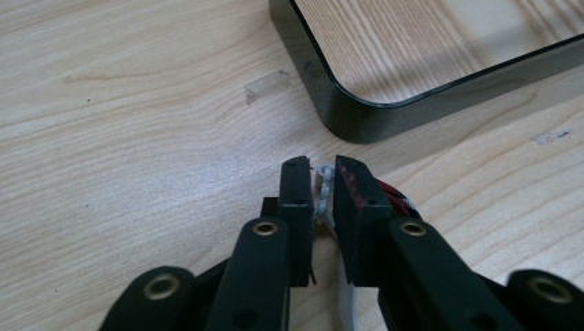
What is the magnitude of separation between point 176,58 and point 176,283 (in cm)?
11.1

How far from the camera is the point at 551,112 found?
0.132m

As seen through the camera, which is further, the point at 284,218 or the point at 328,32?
the point at 328,32

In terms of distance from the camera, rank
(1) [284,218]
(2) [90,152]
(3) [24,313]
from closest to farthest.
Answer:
(1) [284,218], (3) [24,313], (2) [90,152]

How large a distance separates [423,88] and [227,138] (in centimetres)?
8.4

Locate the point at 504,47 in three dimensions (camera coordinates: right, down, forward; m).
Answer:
(0.097, -0.053, 0.134)

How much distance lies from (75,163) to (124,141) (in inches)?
0.80

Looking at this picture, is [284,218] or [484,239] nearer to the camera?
[284,218]

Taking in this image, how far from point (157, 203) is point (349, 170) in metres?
0.074

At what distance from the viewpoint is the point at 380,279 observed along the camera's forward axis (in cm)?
7.4

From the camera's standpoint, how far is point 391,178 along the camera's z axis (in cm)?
11.9

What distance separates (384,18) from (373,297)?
11.9cm

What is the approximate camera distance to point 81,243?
0.107 meters

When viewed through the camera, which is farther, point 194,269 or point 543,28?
point 543,28

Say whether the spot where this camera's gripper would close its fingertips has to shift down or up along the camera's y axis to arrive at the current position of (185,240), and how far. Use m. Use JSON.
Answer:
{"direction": "down", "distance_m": 0.021}

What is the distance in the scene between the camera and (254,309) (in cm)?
4.9

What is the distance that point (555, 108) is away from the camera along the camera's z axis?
5.24 inches

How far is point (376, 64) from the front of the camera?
0.128 metres

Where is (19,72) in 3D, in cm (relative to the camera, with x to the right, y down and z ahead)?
(-12.0, -4.1, 13.2)

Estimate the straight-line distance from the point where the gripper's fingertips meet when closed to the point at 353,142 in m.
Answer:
0.024

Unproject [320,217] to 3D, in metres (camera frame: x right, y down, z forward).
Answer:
(0.009, 0.017, 0.096)

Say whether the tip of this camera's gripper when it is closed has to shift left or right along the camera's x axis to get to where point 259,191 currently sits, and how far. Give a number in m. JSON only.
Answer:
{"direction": "left", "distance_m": 0.023}

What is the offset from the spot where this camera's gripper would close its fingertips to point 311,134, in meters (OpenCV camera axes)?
(-0.002, -0.019, 0.013)

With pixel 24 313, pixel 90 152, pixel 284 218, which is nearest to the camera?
pixel 284 218

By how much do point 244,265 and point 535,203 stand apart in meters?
0.121

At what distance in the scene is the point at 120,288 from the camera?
0.103 meters

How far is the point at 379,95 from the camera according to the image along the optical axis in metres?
0.123
